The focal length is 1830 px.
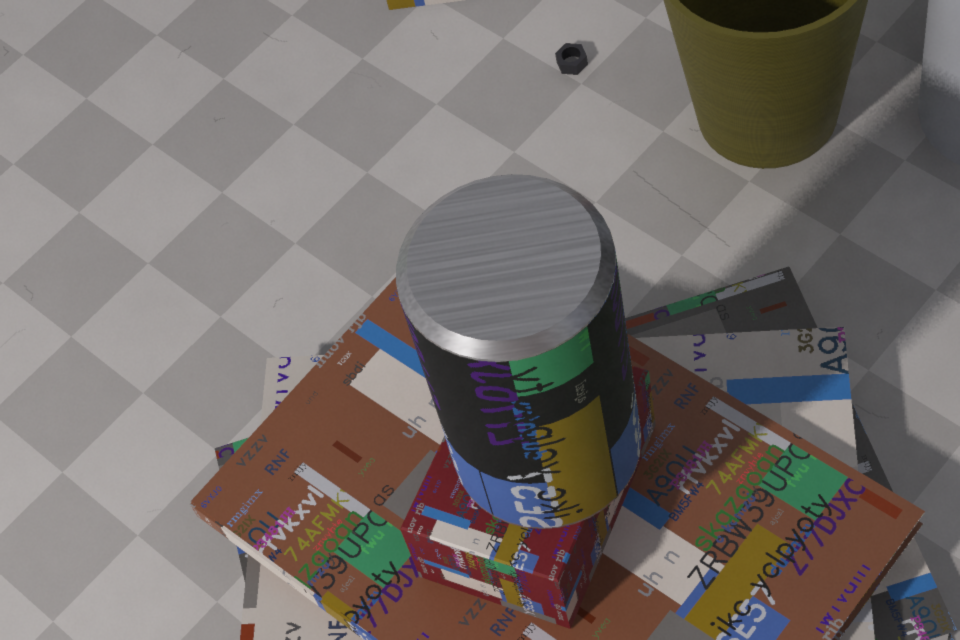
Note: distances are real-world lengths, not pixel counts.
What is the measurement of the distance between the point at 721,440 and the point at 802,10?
21.3 centimetres

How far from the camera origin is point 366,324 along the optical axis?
734 millimetres

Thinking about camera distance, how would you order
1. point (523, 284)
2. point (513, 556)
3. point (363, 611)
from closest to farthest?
point (523, 284)
point (513, 556)
point (363, 611)

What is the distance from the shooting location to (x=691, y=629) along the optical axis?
64.7cm

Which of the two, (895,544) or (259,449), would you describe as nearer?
(895,544)

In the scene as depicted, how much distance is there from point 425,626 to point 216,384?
167mm

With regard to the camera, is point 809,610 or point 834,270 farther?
point 834,270

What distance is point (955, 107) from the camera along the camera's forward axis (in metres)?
0.752

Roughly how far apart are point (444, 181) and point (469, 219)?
265 mm

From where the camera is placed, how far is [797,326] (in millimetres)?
735

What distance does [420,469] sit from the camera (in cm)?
69.6

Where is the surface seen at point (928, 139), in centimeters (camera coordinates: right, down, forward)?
(19.3, -7.8, 78.8)

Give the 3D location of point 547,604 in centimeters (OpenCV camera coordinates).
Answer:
(2.4, 9.9, 64.0)

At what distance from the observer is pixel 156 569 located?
2.400 feet

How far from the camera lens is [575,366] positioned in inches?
21.35

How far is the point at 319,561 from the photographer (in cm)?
68.1

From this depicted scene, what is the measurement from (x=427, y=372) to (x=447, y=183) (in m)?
0.258
